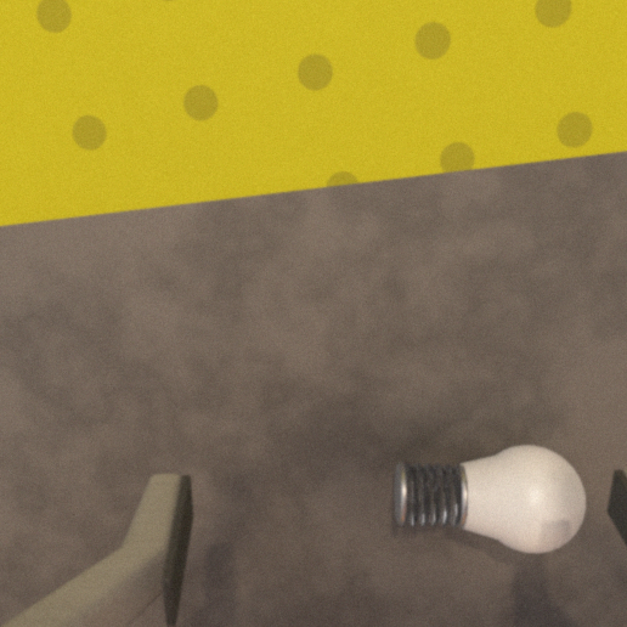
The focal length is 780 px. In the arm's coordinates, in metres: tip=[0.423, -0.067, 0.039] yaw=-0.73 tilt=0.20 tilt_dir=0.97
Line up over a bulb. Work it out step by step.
Bulb: at (497, 497)
Going straight down, the gripper lands at: (370, 371)
Gap right in the image: about 0.031 m
Gap up in the image: about -0.026 m
Image right, in the arm's axes = (cos(yaw), sin(yaw)) = (cos(-0.73), sin(-0.73)) = (0.745, -0.667)
Image up, in the arm's axes = (-sin(yaw), cos(yaw)) = (0.667, 0.745)
Move = gap right * image right + gap up * image up = 0.031 * (0.745, -0.667) + (-0.026) * (0.667, 0.745) = (0.006, -0.040) m
New position = tip + move = (0.423, -0.067) + (0.006, -0.040) = (0.429, -0.107) m
Distance to move = sqrt(0.006^2 + (-0.040)^2) = 0.040 m
Lined up before the move (within 0.02 m)? 0.040 >= 0.02, so no
